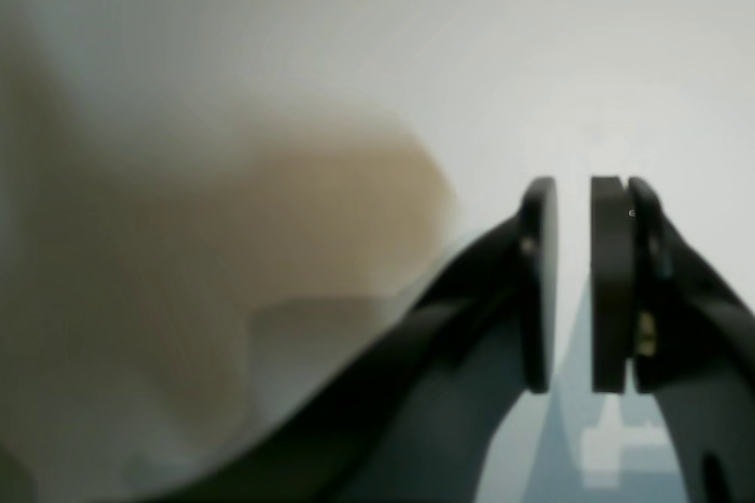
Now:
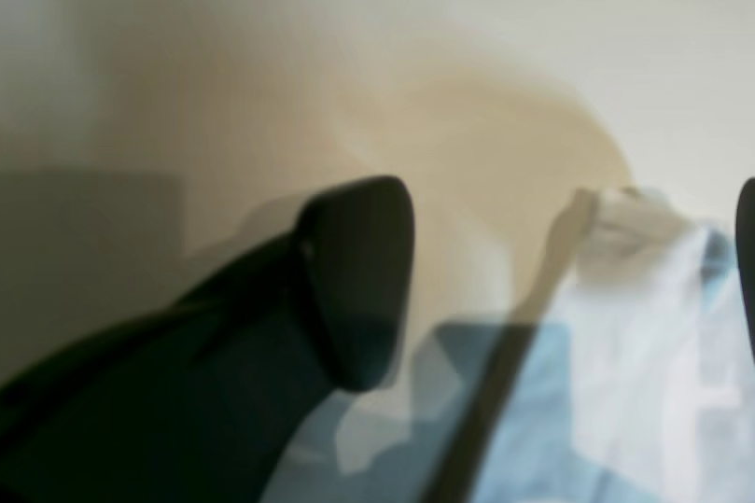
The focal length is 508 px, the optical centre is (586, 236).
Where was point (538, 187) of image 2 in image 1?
out of view
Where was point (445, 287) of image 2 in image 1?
out of view
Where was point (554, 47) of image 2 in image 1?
out of view
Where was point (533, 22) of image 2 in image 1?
out of view
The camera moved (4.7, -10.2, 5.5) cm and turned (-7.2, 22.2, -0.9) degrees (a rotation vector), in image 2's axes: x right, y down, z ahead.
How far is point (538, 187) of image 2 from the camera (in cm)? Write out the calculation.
Same point in image 1: out of view, so can't triangulate
Estimated depth ≈ 13.0 cm
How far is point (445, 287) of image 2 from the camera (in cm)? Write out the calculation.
Same point in image 1: out of view, so can't triangulate
Estimated depth ≈ 12.5 cm
